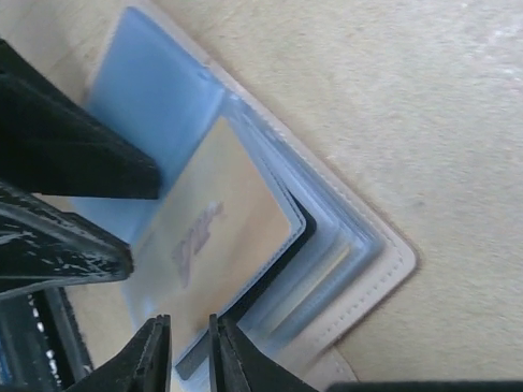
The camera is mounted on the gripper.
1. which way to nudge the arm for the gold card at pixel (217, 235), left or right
Right, I think.
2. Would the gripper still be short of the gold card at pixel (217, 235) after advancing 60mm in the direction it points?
no
